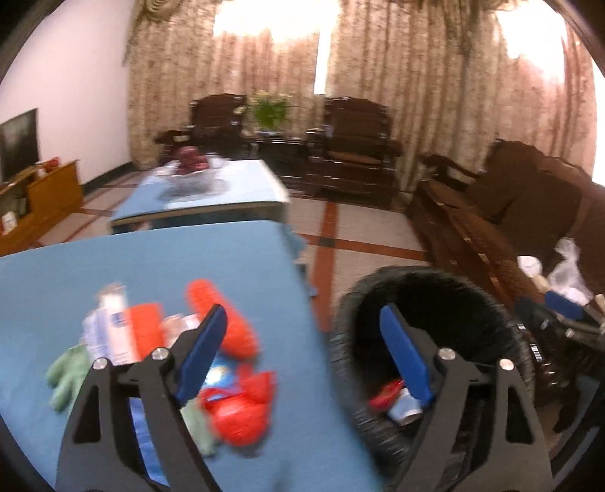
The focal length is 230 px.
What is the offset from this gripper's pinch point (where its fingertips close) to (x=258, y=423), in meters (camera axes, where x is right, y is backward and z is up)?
(-0.041, -0.032, -0.122)

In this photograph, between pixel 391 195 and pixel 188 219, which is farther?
pixel 391 195

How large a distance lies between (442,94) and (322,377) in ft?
9.896

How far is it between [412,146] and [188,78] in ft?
9.797

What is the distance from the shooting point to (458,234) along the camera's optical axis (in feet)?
3.254

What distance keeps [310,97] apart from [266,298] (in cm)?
257.9

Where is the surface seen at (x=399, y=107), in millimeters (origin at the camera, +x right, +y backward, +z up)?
(1072, -2114, 1589)

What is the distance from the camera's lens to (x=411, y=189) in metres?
2.554

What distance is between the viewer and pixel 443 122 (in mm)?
2088

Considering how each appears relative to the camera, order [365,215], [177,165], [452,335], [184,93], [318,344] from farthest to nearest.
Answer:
[184,93], [365,215], [177,165], [452,335], [318,344]

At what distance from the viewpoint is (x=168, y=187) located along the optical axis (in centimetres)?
72.4

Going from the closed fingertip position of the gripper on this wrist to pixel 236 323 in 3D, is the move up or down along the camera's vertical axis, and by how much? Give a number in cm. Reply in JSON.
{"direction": "down", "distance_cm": 5.0}

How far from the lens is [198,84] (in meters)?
2.219

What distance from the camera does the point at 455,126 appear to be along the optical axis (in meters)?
2.080

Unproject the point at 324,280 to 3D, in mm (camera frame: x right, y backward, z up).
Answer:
(99, -1130, -155)

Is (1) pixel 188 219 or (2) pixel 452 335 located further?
(1) pixel 188 219

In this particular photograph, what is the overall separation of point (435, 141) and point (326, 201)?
162.5 cm

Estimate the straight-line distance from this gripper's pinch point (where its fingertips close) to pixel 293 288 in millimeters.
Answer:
239

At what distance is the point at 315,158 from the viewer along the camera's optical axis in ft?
6.225

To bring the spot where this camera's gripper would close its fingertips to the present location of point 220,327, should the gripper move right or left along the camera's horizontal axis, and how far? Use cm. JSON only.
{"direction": "left", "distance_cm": 4.1}

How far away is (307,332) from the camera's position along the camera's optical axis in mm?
296

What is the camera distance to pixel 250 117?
7.867 ft

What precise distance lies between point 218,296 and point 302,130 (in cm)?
259.7

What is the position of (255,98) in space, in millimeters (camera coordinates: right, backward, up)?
(-451, -1782, 1367)

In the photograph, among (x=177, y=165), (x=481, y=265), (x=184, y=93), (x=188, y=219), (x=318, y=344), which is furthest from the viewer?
(x=184, y=93)

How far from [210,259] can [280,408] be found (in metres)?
0.295

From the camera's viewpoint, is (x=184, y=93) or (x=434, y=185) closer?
(x=434, y=185)
